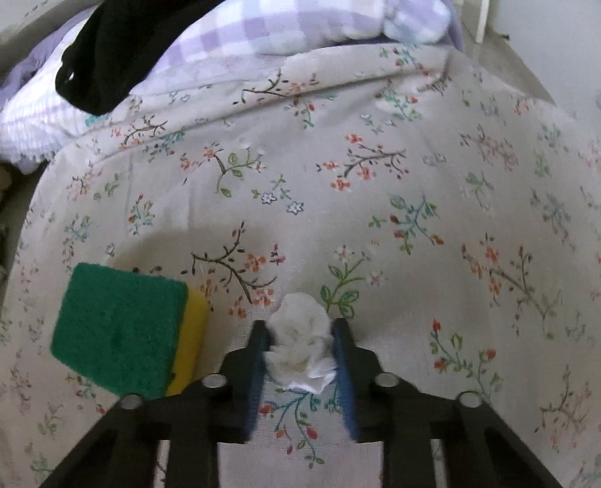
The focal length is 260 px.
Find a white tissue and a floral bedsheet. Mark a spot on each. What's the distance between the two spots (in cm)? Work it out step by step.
White tissue: at (299, 360), depth ≈ 9.6 cm
Floral bedsheet: at (387, 182), depth ≈ 14.2 cm
Difference in the image plane ≈ 9.7 cm
Depth difference = 14.2 - 9.6 = 4.6 cm
Straight-line distance = √(difference in the image plane² + depth difference²) = √(9.7² + 4.6²) = 10.7 cm
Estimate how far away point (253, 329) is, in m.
0.10
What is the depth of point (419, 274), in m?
0.12
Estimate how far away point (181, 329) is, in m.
0.09
